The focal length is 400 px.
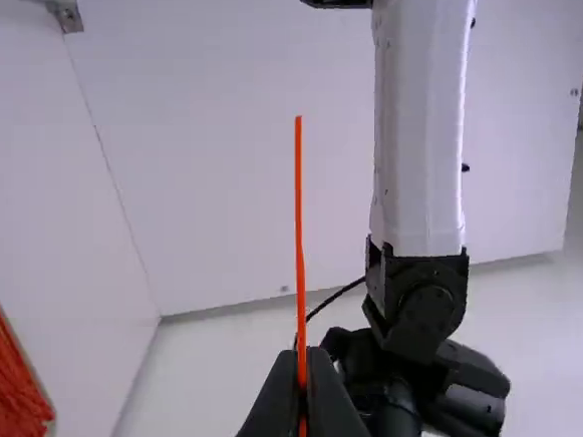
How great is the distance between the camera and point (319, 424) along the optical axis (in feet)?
0.196

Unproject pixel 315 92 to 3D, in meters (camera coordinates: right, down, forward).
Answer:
(0.047, -0.244, 0.767)

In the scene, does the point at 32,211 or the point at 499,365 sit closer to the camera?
the point at 32,211

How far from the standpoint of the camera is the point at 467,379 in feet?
0.930

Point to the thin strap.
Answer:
[299, 233]

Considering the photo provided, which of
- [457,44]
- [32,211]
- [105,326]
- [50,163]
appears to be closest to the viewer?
[457,44]

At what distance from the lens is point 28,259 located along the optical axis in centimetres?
51.7

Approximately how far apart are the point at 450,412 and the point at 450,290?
98 mm

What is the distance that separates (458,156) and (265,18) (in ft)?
1.925

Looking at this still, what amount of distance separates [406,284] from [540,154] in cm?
76.5

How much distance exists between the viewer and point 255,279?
911mm

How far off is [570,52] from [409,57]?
0.753 meters

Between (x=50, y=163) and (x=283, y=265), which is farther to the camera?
(x=283, y=265)

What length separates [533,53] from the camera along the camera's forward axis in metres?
0.760

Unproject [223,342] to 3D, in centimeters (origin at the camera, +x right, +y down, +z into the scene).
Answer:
(-14.7, 26.8, 85.0)

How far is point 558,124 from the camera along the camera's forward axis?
2.671ft

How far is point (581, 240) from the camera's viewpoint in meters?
0.999

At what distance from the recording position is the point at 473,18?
235 millimetres
